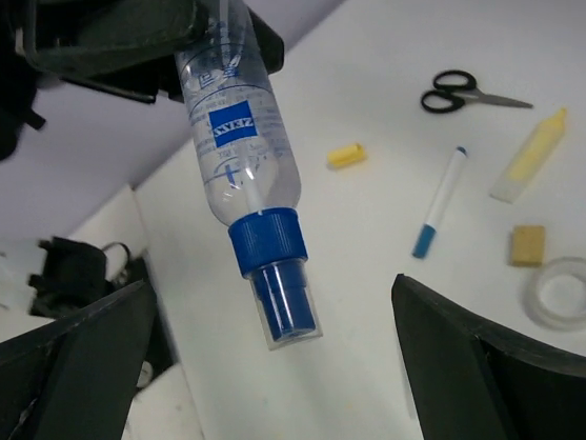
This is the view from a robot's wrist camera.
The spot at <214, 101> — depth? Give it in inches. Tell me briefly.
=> Approximately 5.7 in.
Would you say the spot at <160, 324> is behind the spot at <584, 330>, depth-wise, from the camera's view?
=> Yes
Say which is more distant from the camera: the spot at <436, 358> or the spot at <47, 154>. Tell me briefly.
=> The spot at <47, 154>, by depth.
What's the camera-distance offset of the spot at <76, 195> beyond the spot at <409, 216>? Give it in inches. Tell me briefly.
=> The spot at <76, 195> is farther by 12.4 in.
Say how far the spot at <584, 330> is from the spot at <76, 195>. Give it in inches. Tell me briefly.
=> About 29.1 in apart.
